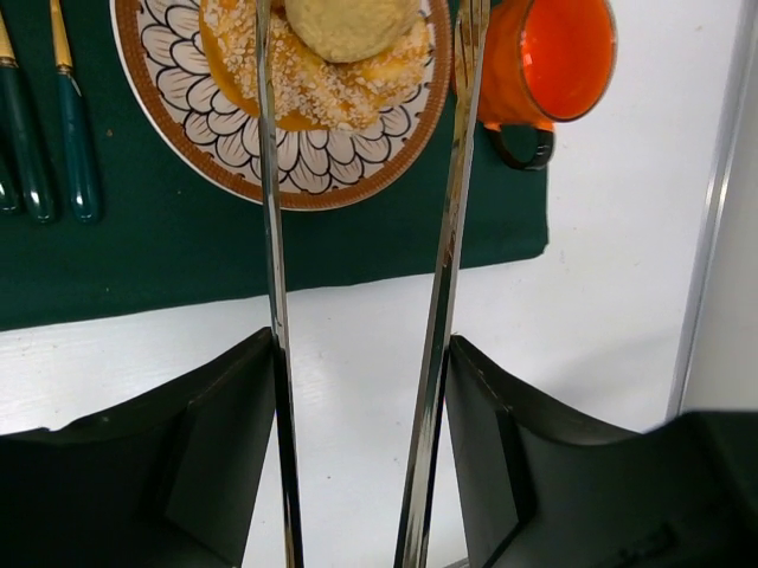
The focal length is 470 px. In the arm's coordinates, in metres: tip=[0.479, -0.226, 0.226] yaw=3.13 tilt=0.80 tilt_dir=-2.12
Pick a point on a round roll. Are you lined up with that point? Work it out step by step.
Round roll: at (353, 21)
Going straight down, the gripper lands at: (240, 257)
Gap right in the image ≈ 0.036 m
Gap up in the image ≈ 0.122 m
Image right, in the arm's axes = (cos(yaw), sin(yaw)) = (cos(3.13), sin(3.13)) = (-1.000, 0.012)
Image up, in the arm's axes = (-sin(yaw), cos(yaw)) = (-0.012, -1.000)
Move = gap right × image right + gap up × image up = 0.036 × (-1.000, 0.012) + 0.122 × (-0.012, -1.000) = (-0.037, -0.122) m
New position = tip + move = (0.479, -0.226) + (-0.037, -0.122) = (0.442, -0.348) m
Distance to move = √((-0.037)² + (-0.122)²) = 0.127 m
Lined up (within 0.02 m)? 0.127 ≥ 0.02, so no
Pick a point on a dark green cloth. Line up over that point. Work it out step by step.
Dark green cloth: at (179, 249)
Going straight down, the gripper lands at: (240, 257)
Gap right in the image ≈ -0.038 m
Gap up in the image ≈ 0.009 m
Image right, in the arm's axes = (cos(yaw), sin(yaw)) = (cos(3.13), sin(3.13)) = (-1.000, 0.012)
Image up, in the arm's axes = (-sin(yaw), cos(yaw)) = (-0.012, -1.000)
Move = gap right × image right + gap up × image up = -0.038 × (-1.000, 0.012) + 0.009 × (-0.012, -1.000) = (0.038, -0.009) m
New position = tip + move = (0.479, -0.226) + (0.038, -0.009) = (0.517, -0.235) m
Distance to move = √(0.038² + (-0.009)²) = 0.039 m
Lined up to begin with (within 0.02 m)? 0.039 ≥ 0.02, so no
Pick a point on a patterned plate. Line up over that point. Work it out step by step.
Patterned plate: at (297, 178)
Going straight down, the gripper lands at: (240, 257)
Gap right in the image ≈ 0.037 m
Gap up in the image ≈ 0.053 m
Image right, in the arm's axes = (cos(yaw), sin(yaw)) = (cos(3.13), sin(3.13)) = (-1.000, 0.012)
Image up, in the arm's axes = (-sin(yaw), cos(yaw)) = (-0.012, -1.000)
Move = gap right × image right + gap up × image up = 0.037 × (-1.000, 0.012) + 0.053 × (-0.012, -1.000) = (-0.038, -0.053) m
New position = tip + move = (0.479, -0.226) + (-0.038, -0.053) = (0.441, -0.279) m
Distance to move = √((-0.038)² + (-0.053)²) = 0.065 m
Lined up to begin with (within 0.02 m)? 0.065 ≥ 0.02, so no
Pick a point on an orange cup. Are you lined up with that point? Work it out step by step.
Orange cup: at (563, 53)
Going straight down, the gripper lands at: (240, 257)
Gap right in the image ≈ 0.226 m
Gap up in the image ≈ 0.144 m
Image right, in the arm's axes = (cos(yaw), sin(yaw)) = (cos(3.13), sin(3.13)) = (-1.000, 0.012)
Image up, in the arm's axes = (-sin(yaw), cos(yaw)) = (-0.012, -1.000)
Move = gap right × image right + gap up × image up = 0.226 × (-1.000, 0.012) + 0.144 × (-0.012, -1.000) = (-0.228, -0.141) m
New position = tip + move = (0.479, -0.226) + (-0.228, -0.141) = (0.251, -0.367) m
Distance to move = √((-0.228)² + (-0.141)²) = 0.268 m
Lined up (within 0.02 m)? 0.268 ≥ 0.02, so no
